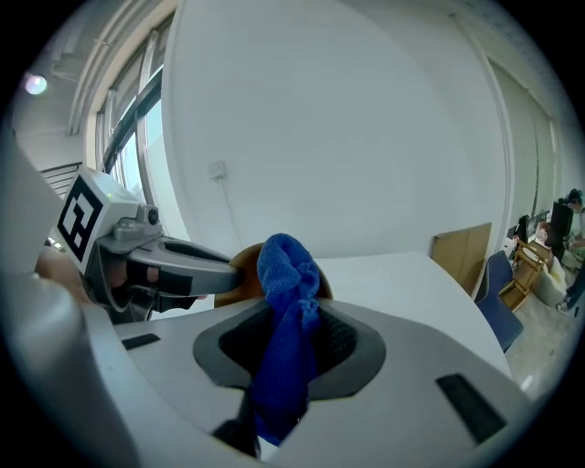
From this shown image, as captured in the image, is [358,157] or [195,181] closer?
[358,157]

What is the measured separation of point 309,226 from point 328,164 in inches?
11.27

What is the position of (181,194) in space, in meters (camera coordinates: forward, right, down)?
(0.677, -0.664, -0.218)

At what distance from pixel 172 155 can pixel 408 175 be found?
1.247 m

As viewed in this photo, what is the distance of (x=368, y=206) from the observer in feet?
1.862

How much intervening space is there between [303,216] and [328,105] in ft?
1.635

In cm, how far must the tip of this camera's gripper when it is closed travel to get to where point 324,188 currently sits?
54.3

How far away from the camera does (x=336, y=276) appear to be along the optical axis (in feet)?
1.487

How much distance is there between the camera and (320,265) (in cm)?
53.5

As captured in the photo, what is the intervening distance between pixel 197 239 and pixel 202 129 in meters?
0.643

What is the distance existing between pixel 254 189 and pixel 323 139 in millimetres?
376

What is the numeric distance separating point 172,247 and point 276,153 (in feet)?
1.821

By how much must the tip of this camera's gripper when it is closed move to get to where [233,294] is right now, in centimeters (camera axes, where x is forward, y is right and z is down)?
(2.7, -5.7, 1.6)

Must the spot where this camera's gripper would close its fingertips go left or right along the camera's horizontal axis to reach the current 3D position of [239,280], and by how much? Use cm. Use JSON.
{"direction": "left", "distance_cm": 4.8}

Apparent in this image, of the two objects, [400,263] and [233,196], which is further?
[233,196]

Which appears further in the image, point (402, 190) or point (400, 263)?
point (402, 190)

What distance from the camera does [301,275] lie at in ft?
0.311

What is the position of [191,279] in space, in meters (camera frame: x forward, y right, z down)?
(0.099, -0.087, 0.042)

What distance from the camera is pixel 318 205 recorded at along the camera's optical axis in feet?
1.980

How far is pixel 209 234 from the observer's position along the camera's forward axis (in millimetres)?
756

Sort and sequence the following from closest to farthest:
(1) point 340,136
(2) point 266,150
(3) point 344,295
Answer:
(3) point 344,295, (1) point 340,136, (2) point 266,150

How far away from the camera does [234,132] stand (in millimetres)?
535

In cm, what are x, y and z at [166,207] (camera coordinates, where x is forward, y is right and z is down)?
(114.1, -132.5, -24.0)

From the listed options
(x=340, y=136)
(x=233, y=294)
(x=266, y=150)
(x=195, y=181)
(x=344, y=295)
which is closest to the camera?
(x=233, y=294)

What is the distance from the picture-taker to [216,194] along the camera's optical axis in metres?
0.660

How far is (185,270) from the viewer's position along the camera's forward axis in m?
0.095

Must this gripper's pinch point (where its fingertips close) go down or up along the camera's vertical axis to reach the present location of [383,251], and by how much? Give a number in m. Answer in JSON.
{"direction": "down", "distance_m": 0.055}
